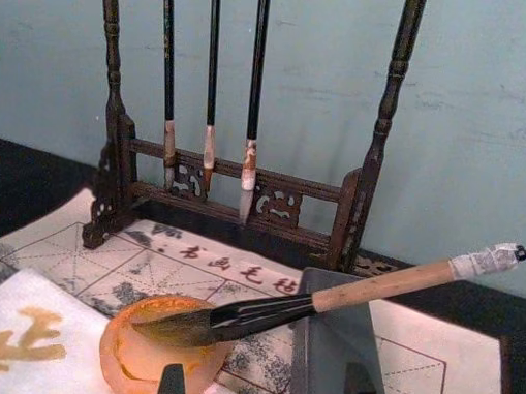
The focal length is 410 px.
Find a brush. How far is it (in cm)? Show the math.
Position in the image: (239, 320)
Edges: (150, 338), (523, 258)
Size in pixels = sqrt((523 - 150)^2 + (338 - 258)^2) = 381 px
True size ≈ 24.0 cm
Distance from the camera = focal length * true size / size in pixels = 410 * 24.0 / 381 = 25.8 cm
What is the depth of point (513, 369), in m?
0.32
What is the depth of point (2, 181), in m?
0.56
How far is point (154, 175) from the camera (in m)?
0.57
